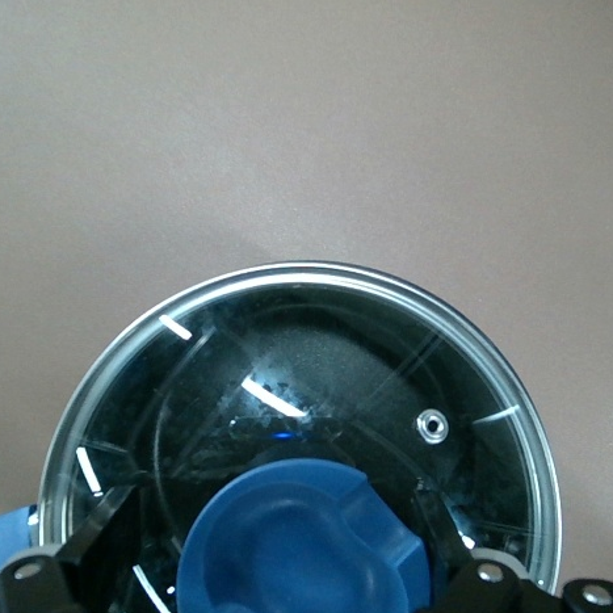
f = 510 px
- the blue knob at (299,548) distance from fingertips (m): 0.042
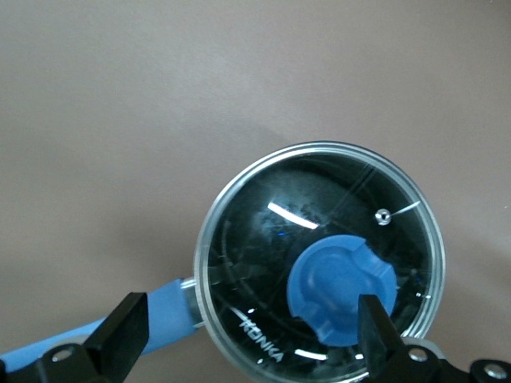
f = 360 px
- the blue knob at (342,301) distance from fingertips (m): 0.054
